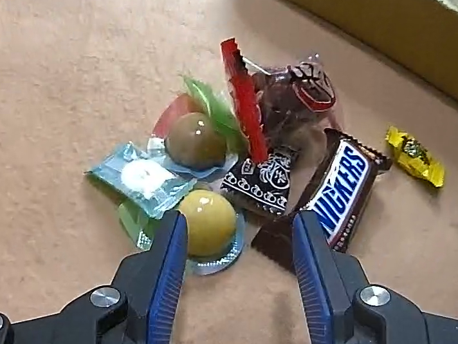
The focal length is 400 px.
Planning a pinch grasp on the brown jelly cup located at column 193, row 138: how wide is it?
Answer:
26 mm
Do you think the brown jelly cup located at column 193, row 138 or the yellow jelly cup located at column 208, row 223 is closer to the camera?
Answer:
The yellow jelly cup
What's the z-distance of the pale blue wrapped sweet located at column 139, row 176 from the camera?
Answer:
155 mm
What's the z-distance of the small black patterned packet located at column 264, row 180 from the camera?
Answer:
168 mm
